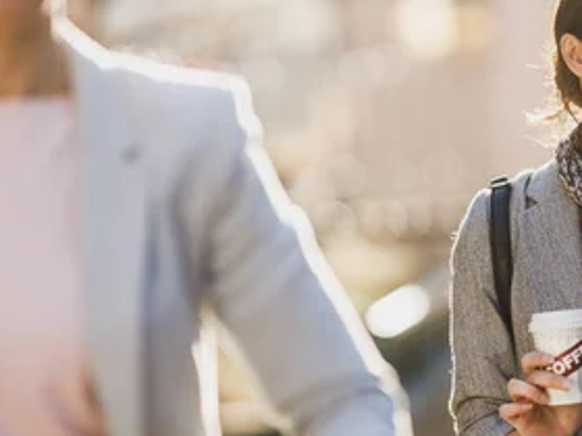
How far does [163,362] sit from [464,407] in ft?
3.10

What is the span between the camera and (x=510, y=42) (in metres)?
25.8

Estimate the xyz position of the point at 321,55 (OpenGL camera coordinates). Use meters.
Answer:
(0.49, 2.67, -35.68)

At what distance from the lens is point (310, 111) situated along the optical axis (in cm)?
3209

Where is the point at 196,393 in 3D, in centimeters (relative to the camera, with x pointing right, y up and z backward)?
(-12, -22, -277)

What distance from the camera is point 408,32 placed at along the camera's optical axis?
28323 millimetres

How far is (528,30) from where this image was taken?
26.3 metres

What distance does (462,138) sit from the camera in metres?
24.1

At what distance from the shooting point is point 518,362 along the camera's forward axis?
3536mm

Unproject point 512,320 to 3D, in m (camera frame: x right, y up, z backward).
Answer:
(0.36, -0.17, -3.55)

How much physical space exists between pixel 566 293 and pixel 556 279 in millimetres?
33

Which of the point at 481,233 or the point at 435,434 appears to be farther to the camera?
the point at 435,434

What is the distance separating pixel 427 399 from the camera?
11734 millimetres

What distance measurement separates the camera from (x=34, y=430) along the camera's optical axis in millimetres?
2702

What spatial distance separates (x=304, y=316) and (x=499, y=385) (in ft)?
2.83

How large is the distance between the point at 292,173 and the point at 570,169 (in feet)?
83.0

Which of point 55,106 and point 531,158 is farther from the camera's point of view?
point 531,158

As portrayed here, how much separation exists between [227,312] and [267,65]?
103ft

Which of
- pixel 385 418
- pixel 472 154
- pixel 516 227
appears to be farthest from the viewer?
pixel 472 154

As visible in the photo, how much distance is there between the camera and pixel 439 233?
23.3 metres

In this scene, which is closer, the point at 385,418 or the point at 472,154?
the point at 385,418

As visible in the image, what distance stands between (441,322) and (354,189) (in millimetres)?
10800

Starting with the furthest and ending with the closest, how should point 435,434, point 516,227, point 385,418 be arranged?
point 435,434 → point 516,227 → point 385,418
